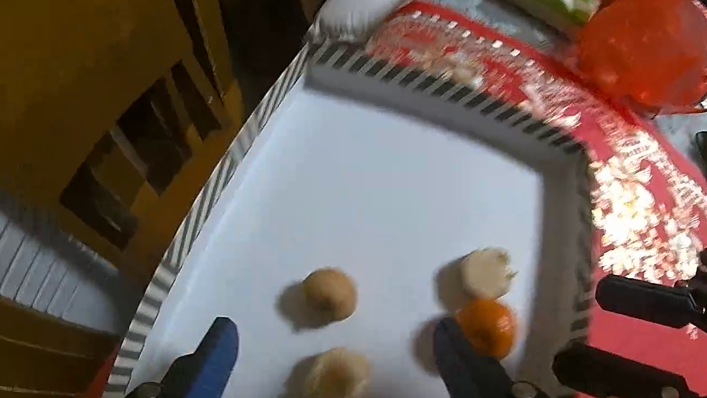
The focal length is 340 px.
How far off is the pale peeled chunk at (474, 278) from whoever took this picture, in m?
0.168 meters.

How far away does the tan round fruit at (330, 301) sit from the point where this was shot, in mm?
158 millimeters.

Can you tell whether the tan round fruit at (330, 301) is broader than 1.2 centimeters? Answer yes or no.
Yes.

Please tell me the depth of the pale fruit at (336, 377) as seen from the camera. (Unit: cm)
14.9 centimeters.

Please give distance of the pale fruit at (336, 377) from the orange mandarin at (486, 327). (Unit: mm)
76 millimeters.

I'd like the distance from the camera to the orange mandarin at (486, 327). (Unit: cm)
14.8 centimeters.

